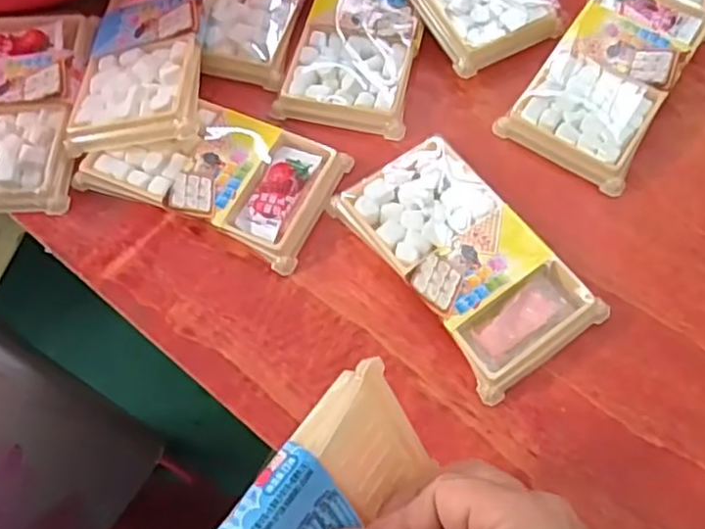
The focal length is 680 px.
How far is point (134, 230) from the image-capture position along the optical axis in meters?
0.377

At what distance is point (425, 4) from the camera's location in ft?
1.334

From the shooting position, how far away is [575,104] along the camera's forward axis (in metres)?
0.379

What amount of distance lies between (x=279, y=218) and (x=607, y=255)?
17.5 cm

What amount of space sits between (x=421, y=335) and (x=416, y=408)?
0.037 m

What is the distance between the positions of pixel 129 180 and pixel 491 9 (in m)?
0.234

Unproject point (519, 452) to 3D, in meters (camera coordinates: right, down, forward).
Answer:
(0.079, 0.087, 0.316)

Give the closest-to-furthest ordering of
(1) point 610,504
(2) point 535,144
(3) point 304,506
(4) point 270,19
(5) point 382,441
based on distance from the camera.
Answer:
(3) point 304,506 < (5) point 382,441 < (1) point 610,504 < (2) point 535,144 < (4) point 270,19

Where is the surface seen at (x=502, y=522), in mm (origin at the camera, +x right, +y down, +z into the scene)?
(50, 84, 222)

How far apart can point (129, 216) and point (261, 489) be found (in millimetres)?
201

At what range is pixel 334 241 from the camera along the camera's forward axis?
369mm

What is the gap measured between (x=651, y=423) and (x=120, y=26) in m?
0.364

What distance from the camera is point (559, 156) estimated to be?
1.234ft

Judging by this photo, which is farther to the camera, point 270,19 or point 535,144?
point 270,19

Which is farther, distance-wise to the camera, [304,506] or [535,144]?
[535,144]

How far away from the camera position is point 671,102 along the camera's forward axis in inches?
15.39

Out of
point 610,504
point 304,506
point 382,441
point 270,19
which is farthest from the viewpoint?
point 270,19

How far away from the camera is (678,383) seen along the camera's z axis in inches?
12.76

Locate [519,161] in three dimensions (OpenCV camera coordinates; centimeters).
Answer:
(9.6, -5.9, 38.3)

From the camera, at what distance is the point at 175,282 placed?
0.363 meters

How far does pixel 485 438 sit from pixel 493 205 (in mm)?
120

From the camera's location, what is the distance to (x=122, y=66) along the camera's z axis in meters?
0.392
